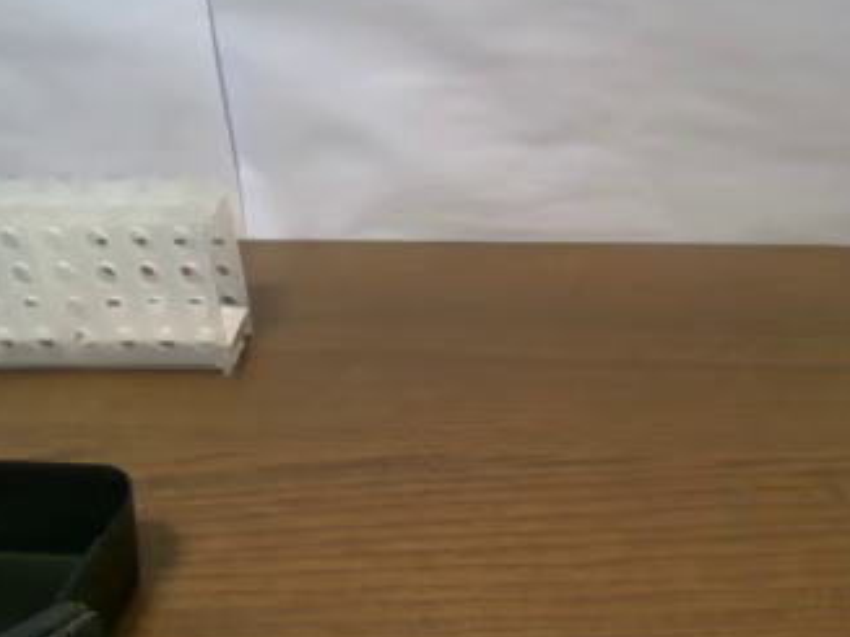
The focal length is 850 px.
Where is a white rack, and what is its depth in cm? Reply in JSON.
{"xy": [40, 271], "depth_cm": 44.9}
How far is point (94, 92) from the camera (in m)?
0.576
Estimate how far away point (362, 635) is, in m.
0.318
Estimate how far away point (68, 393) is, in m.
0.457
